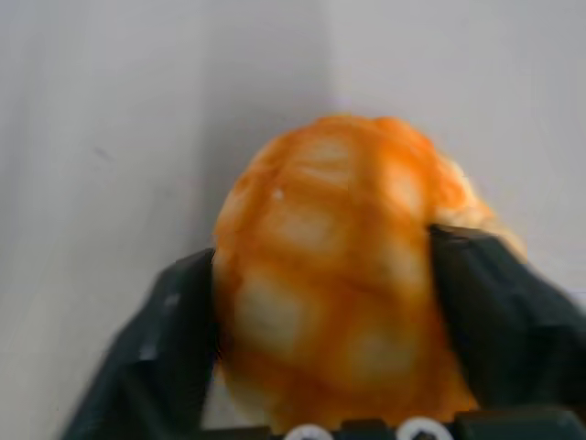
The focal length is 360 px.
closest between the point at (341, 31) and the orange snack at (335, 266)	The orange snack at (335, 266)
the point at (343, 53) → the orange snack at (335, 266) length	88mm
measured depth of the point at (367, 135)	87mm
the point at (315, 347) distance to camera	73mm
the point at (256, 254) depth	79mm
